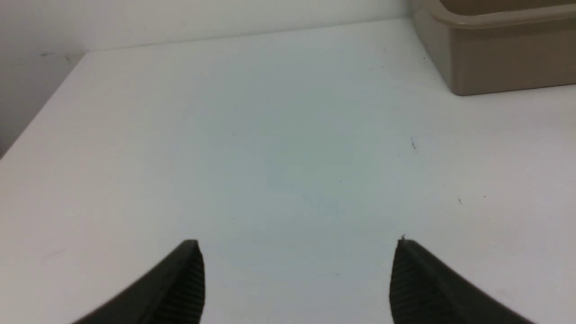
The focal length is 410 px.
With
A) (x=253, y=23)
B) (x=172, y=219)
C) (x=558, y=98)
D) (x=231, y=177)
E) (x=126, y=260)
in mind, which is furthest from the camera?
(x=253, y=23)

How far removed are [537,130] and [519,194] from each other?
8.4 centimetres

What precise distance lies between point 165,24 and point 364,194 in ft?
1.282

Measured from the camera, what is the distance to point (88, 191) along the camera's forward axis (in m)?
0.360

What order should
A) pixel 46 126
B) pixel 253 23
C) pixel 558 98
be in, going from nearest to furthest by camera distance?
pixel 558 98, pixel 46 126, pixel 253 23

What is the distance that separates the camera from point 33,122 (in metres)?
0.457

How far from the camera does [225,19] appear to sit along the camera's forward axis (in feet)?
1.807

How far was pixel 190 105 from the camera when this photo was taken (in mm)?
446

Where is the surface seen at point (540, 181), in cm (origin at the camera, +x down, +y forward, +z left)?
(1.1, 31.1, -19.1)

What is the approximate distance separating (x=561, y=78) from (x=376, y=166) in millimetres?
203

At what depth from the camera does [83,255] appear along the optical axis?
0.306m

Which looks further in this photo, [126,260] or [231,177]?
[231,177]

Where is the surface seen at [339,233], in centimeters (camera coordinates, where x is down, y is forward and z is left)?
(4.9, 29.5, -3.7)

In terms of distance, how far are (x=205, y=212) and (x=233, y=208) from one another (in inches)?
0.87

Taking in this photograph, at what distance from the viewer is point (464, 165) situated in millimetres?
332

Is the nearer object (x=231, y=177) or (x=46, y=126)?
(x=231, y=177)

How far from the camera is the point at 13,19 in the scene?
1.790 ft

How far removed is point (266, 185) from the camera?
1.116 feet

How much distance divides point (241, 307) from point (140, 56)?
0.412 meters

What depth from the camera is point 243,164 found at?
36.4 centimetres

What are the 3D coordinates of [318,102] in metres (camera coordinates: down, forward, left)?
(-0.068, 0.423, -0.030)

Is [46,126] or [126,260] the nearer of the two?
[126,260]

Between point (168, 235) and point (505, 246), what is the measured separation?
0.240m
